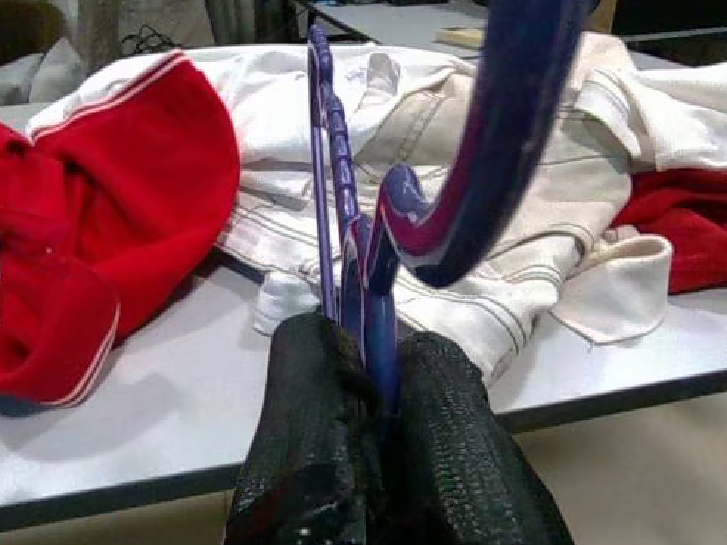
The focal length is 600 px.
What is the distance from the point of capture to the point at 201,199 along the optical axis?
1.224ft

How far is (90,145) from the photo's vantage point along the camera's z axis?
0.37 metres

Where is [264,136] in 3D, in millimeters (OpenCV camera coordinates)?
(-65, -89, 393)

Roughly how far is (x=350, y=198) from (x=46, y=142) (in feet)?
1.08

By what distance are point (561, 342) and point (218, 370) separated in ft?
0.58

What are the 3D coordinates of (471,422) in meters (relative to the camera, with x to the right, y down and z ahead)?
(0.012, 0.017, 0.068)

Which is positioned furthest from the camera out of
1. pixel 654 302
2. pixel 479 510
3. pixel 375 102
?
pixel 375 102

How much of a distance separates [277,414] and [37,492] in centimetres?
21.5

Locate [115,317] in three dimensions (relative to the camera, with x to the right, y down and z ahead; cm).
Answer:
(-12.3, 2.3, 28.9)

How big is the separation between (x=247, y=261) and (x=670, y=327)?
0.780 ft

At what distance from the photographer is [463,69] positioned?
20.18 inches

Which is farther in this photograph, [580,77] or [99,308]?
[580,77]

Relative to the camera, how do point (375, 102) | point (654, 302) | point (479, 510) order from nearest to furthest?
point (479, 510) < point (654, 302) < point (375, 102)

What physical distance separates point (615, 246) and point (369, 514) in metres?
0.30

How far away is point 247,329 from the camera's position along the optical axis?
320mm

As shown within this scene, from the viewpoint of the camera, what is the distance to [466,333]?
0.26 m

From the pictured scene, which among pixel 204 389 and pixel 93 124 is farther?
pixel 93 124

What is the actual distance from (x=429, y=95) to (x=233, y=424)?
0.821 feet

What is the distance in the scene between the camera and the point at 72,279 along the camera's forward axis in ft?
0.89

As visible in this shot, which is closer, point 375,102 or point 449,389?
point 449,389

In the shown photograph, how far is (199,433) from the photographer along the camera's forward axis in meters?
0.26

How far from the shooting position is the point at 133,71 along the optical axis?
0.39m

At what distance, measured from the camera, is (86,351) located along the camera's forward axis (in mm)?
273
